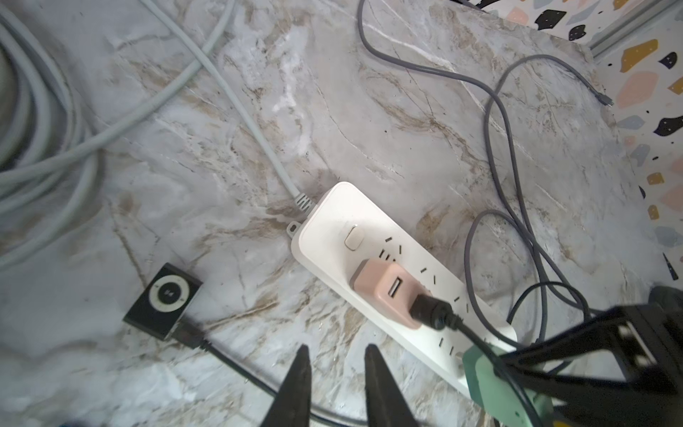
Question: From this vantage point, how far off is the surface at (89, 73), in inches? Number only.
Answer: 7.3

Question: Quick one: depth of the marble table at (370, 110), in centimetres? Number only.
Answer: 27.1

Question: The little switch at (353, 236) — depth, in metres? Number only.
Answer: 0.198

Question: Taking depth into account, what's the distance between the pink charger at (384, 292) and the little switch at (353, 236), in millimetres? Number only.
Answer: 62

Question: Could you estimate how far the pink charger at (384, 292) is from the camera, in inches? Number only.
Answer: 5.7

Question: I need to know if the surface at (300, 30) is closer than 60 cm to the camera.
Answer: yes

